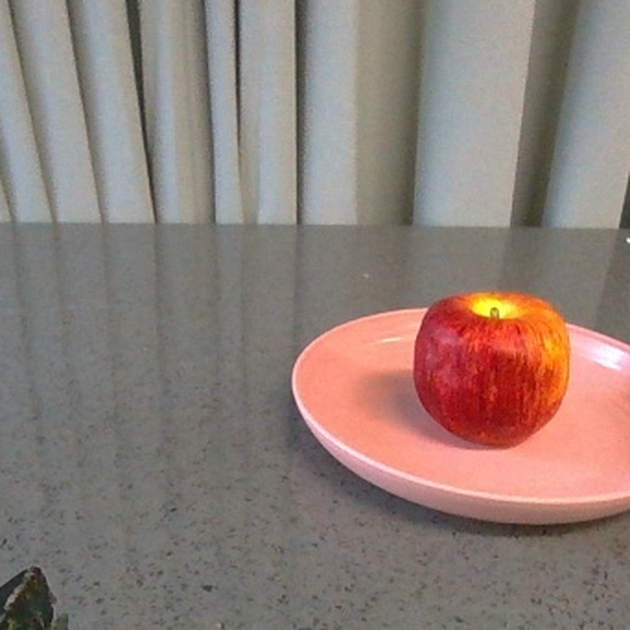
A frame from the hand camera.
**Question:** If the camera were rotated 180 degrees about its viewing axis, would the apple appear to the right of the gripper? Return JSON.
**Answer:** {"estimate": "no"}

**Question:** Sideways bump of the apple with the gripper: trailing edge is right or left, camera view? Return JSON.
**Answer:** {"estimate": "left"}

